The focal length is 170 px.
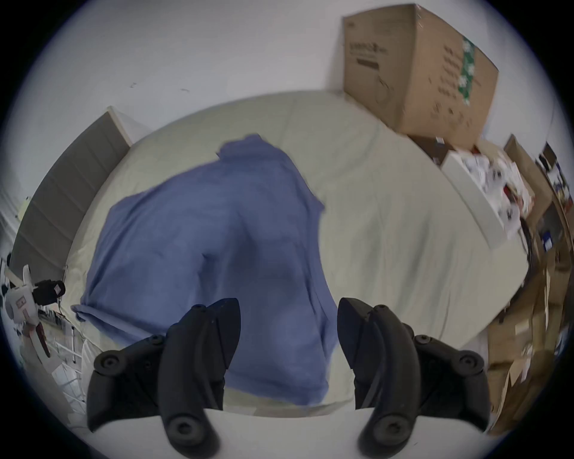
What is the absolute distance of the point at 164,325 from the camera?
20.1 cm

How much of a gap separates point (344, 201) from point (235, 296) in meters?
0.24

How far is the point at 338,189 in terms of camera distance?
1.025 ft

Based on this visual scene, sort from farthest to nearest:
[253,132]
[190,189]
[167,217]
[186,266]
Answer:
[253,132] > [190,189] > [167,217] > [186,266]

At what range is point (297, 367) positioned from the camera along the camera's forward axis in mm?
170

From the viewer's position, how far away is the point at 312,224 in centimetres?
27.6

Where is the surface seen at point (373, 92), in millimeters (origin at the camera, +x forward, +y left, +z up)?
(485, -358, 566)

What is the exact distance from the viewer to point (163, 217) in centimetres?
32.3

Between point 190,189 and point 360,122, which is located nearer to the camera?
point 190,189

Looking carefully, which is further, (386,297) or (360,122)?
(360,122)

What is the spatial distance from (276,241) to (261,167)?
195 mm

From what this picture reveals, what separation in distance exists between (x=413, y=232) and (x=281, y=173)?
0.29 m

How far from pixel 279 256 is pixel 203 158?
1.242ft

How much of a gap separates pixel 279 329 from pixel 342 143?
44.0 centimetres

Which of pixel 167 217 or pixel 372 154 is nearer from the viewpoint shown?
pixel 167 217

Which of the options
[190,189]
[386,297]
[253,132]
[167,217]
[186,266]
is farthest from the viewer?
[253,132]

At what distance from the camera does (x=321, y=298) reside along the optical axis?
0.21 metres

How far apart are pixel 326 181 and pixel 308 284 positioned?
0.21 meters

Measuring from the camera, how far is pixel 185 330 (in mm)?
61

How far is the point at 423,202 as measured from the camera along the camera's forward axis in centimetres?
28.4

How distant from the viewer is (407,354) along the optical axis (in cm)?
4.2

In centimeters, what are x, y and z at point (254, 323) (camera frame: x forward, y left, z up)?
(20.3, 4.4, -12.6)

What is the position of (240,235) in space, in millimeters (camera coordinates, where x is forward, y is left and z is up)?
(277, 77, -10)
